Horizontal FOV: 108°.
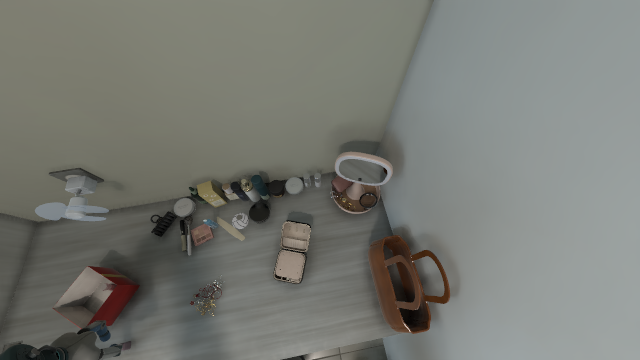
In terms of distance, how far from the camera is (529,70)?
0.277m

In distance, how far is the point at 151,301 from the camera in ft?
2.566

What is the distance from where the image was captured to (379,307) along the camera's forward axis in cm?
76.2

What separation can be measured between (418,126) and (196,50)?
485 mm

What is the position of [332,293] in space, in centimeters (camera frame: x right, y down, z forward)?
(4.2, 37.8, 78.2)

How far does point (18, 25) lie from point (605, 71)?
0.728 meters

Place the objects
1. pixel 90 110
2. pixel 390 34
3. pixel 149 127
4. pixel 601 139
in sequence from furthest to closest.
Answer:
pixel 149 127, pixel 90 110, pixel 390 34, pixel 601 139

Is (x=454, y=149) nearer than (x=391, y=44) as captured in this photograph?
Yes

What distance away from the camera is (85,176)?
0.681 m

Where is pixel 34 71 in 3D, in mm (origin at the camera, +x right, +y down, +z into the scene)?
(-498, -189, 410)

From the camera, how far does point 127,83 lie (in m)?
0.461

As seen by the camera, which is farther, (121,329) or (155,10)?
(121,329)

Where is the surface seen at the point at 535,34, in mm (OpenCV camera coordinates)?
(242, -163, 264)

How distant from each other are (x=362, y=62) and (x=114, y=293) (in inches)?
37.86

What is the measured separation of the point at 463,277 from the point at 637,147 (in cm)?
35.8

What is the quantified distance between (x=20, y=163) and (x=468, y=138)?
3.428 feet

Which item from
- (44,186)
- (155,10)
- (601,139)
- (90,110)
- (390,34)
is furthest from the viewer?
(44,186)

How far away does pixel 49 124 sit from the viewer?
51.4cm

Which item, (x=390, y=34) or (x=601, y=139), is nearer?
(x=601, y=139)

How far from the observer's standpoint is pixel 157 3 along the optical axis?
1.161 ft

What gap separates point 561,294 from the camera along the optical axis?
0.933 feet

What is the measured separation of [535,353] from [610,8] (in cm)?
42.2

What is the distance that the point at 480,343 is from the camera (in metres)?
0.458
